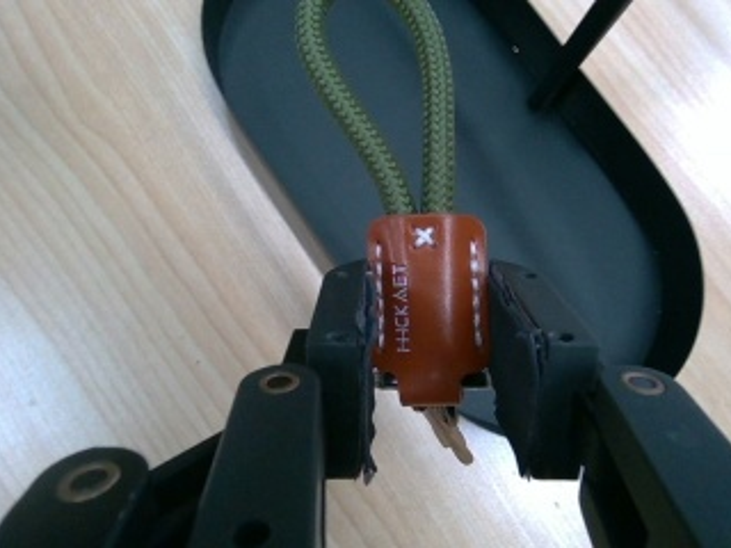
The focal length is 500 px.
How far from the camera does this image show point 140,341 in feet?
0.78

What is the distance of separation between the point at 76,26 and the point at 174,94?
0.208ft

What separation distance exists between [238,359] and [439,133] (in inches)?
6.98

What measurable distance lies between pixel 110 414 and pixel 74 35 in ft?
0.63

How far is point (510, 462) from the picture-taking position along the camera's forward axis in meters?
0.24

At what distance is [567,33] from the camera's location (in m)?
0.27

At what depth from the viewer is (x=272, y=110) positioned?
260 millimetres

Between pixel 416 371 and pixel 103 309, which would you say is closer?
pixel 416 371

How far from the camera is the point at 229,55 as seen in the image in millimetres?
263

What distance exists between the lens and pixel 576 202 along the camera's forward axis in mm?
257

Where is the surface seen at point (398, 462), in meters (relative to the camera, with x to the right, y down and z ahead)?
(0.016, 0.089, 0.235)

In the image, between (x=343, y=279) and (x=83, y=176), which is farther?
(x=83, y=176)

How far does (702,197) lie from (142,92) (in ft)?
0.99

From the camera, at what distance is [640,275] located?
0.25 meters

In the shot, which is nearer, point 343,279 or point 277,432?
point 277,432

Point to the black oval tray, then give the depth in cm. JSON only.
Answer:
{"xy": [542, 195], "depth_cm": 25.7}

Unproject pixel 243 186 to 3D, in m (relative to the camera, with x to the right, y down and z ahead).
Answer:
(-0.061, -0.044, 0.252)

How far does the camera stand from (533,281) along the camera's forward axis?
0.09 meters
